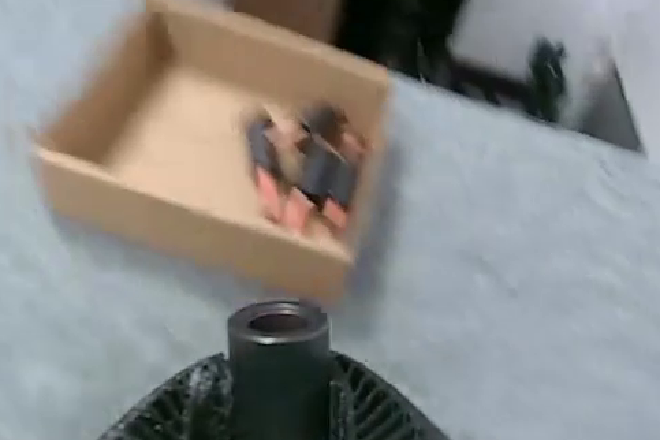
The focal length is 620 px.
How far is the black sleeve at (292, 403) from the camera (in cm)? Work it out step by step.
True size ≈ 1.7 cm
Edges: (232, 400), (329, 406)
Size in pixels = √((329 − 232)² + (406 − 400)²) = 97 px
Depth = focal length × true size ÷ size in pixels = 620 × 1.7 ÷ 97 = 10.9 cm
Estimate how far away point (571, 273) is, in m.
0.35
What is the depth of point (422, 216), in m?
0.36
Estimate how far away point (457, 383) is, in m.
0.30
